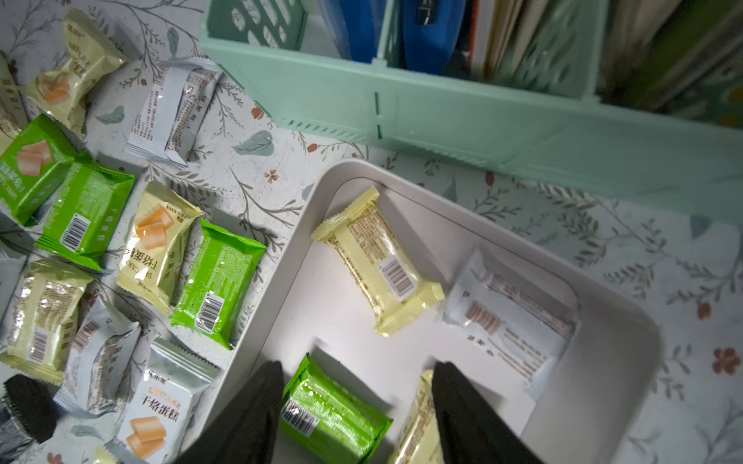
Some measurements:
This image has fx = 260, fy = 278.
* **sideways alignment to the whitish packet located at x=104, y=342:** Left: 18.6 cm.
* **the pale yellow packet located at x=166, y=215 left-right relation to gripper:** Left.
* **the whitish packet located at x=104, y=342 depth value:** 18.7 cm.
* **the green packet located at x=228, y=258 side relative to gripper (left/right):** Left.
* **vertical error from the tool axis to the pale yellow packet located at x=166, y=215, wrist view:** Up: 0.8 cm.
* **gripper advance to level with the pale yellow packet located at x=166, y=215:** 11.4 cm.
* **remaining TCP advance to the green packet located at x=228, y=258:** 9.9 cm.
